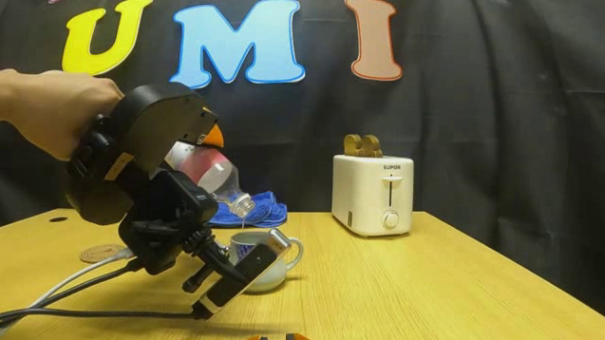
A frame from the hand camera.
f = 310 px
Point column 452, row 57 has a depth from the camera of 76.1 cm.
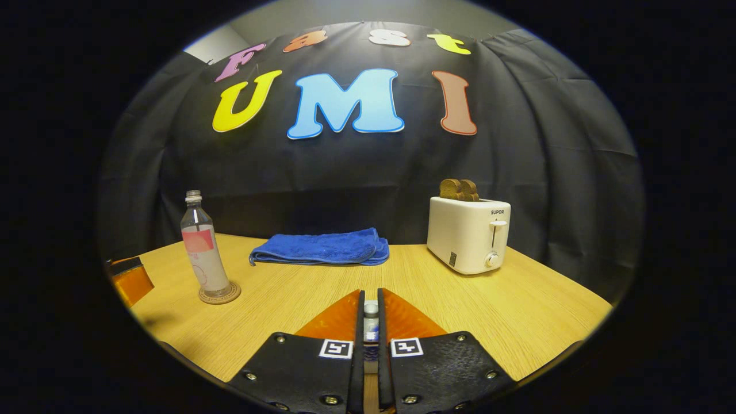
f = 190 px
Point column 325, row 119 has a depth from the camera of 48.3 cm.
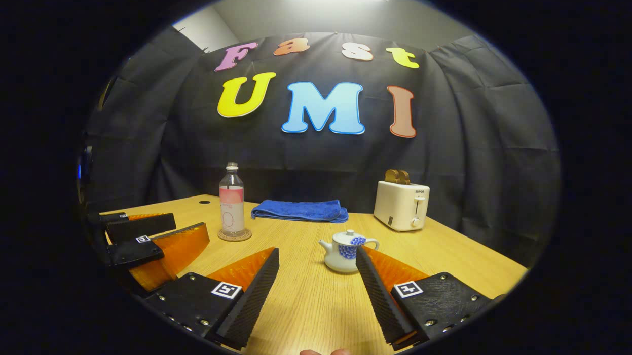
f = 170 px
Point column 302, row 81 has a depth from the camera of 65.3 cm.
